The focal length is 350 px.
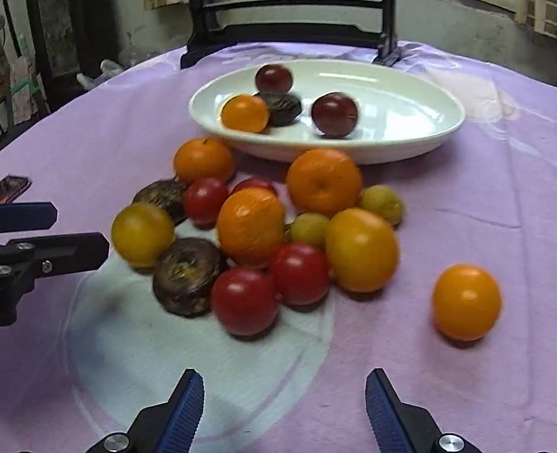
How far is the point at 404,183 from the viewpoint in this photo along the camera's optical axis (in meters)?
0.242

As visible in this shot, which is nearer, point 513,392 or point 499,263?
point 513,392

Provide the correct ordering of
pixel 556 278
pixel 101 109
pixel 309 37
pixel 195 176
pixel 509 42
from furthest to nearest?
pixel 509 42 → pixel 309 37 → pixel 101 109 → pixel 195 176 → pixel 556 278

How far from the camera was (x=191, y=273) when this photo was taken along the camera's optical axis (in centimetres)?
16.7

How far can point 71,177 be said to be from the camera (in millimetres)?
302

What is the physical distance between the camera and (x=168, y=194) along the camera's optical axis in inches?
8.71

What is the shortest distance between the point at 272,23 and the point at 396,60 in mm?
217

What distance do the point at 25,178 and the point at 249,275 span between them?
1.087ft

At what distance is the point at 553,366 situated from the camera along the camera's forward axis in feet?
0.402

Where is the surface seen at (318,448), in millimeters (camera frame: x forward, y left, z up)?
(113, -16, -86)

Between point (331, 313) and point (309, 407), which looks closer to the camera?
point (309, 407)

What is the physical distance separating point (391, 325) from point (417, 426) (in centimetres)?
8.3

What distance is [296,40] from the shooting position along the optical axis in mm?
526

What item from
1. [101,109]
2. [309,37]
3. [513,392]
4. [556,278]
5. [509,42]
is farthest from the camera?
[509,42]

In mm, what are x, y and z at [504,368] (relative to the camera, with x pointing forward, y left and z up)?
(128, -108, -63)

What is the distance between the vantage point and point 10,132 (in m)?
1.567

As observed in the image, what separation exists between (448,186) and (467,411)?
6.68 inches

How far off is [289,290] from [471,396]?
0.098m

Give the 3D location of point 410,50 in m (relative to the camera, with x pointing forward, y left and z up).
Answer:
(0.535, -0.229, 0.329)

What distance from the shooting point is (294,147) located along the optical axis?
8.57 inches

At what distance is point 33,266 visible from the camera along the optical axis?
11.3 cm

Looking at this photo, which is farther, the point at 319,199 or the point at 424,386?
the point at 319,199

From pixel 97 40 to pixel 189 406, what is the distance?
1.749 m
